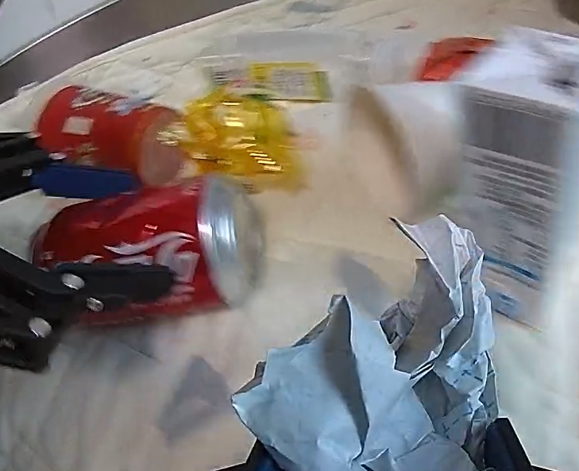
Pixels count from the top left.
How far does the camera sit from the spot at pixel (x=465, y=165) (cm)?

~16 centimetres

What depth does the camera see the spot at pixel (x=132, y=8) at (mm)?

~402 millimetres

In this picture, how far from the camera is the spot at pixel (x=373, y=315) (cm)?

~22 centimetres

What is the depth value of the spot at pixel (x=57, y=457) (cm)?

~20 centimetres

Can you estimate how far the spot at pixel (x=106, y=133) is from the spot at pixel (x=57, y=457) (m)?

~0.20 metres

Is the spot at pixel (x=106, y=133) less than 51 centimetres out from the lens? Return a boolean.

true

